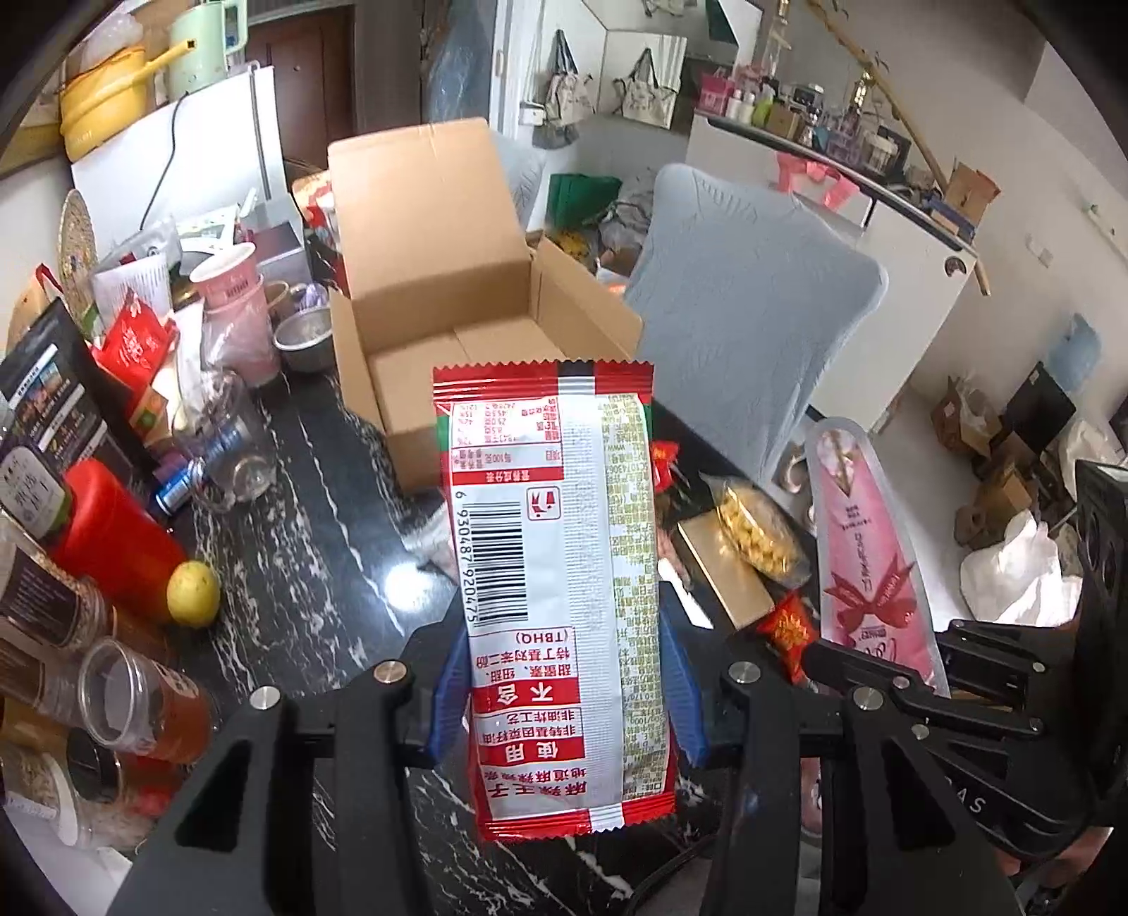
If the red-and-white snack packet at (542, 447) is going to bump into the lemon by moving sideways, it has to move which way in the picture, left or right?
left
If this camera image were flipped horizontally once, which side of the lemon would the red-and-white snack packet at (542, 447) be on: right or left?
left
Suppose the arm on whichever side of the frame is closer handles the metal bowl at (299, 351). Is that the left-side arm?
yes
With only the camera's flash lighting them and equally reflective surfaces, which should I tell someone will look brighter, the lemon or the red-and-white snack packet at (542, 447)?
the red-and-white snack packet
